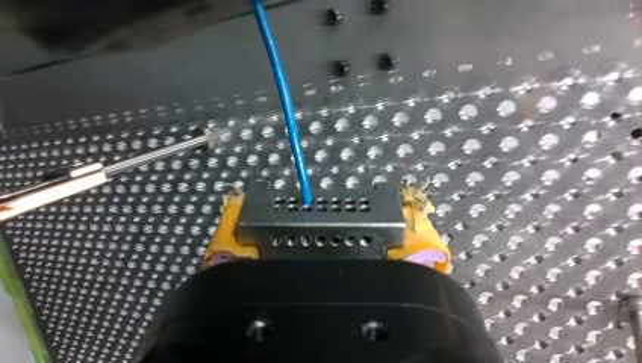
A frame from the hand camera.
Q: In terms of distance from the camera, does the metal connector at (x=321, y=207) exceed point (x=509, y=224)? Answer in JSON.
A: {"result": false}
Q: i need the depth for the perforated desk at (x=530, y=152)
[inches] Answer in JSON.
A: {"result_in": 9.9}
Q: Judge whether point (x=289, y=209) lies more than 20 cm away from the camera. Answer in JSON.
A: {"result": false}
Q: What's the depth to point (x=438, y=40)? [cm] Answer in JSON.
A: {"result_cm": 25.4}
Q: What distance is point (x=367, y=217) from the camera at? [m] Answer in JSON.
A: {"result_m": 0.114}
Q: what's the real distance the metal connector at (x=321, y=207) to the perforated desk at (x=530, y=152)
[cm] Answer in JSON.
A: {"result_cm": 17.9}
